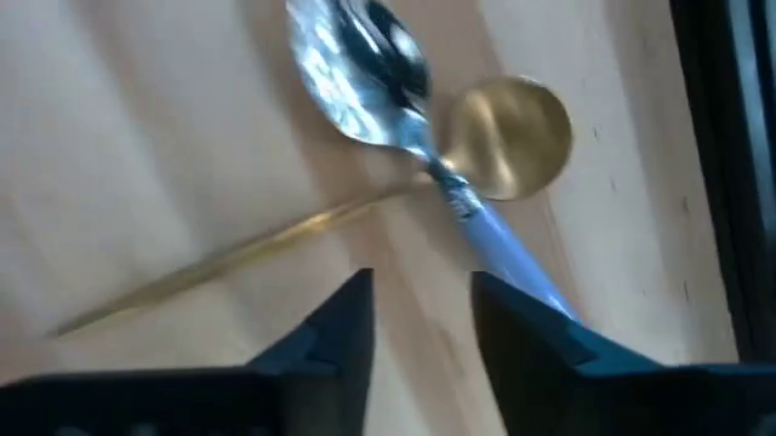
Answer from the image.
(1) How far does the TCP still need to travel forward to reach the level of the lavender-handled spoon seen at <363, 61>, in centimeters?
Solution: 3.9 cm
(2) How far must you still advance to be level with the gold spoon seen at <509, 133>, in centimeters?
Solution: 4.1 cm
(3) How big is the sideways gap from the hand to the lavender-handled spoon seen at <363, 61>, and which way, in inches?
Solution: left: 0.8 in
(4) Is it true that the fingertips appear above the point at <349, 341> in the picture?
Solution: yes
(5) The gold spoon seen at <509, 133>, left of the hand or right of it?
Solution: right
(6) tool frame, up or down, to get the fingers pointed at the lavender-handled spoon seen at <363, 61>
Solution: up
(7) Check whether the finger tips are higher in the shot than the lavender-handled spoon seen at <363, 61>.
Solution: no
